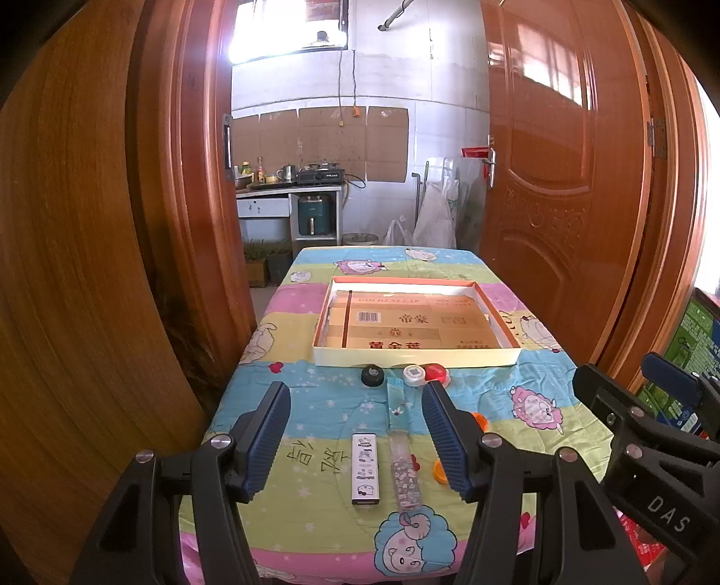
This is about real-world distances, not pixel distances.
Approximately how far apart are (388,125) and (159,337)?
7.546ft

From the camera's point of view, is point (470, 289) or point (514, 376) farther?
point (470, 289)

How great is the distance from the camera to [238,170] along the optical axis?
1.990 meters

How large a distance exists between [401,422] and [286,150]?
7.601ft

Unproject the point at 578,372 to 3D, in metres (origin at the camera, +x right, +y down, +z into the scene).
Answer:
(0.111, 0.029, 0.103)

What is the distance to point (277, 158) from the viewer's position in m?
1.980

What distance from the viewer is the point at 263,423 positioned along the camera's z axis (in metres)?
0.086

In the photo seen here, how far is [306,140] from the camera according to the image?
6.280 ft

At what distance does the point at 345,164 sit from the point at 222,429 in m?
2.217

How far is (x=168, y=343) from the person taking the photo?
0.238 metres

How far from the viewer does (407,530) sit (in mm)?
186

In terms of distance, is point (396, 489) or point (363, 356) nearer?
point (396, 489)

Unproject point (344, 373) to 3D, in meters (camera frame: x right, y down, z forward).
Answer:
(-0.017, 0.079, 0.364)

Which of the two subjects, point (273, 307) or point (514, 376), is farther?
point (273, 307)

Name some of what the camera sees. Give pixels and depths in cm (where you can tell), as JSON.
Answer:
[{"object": "white patterned box", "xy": [366, 468], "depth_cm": 23.5}, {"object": "red cap", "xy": [436, 373]}, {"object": "teal slim box", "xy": [398, 400], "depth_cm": 31.5}, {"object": "black cap", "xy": [373, 374], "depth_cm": 35.0}, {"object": "shallow white box lid", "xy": [414, 357], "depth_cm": 36.2}, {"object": "cartoon sheep cloth", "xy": [540, 405], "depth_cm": 29.7}]

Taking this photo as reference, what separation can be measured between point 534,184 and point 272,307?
0.920 metres

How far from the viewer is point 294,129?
1.863 meters

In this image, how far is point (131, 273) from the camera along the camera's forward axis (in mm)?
179
